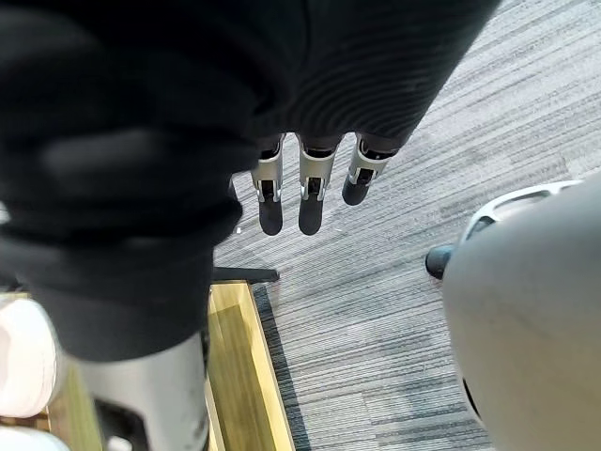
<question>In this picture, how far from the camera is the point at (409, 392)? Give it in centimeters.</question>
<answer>Maybe 50.8 centimeters.</answer>
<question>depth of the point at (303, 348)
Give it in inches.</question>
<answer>23.3 inches.</answer>
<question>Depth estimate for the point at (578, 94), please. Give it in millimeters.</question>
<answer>Maybe 436 millimeters.</answer>
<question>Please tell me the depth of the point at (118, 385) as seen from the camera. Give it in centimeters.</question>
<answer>Roughly 5.0 centimeters.</answer>
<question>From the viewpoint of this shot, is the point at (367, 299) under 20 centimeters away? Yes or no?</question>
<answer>No.</answer>
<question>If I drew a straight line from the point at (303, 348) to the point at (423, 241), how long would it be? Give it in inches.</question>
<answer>12.6 inches</answer>
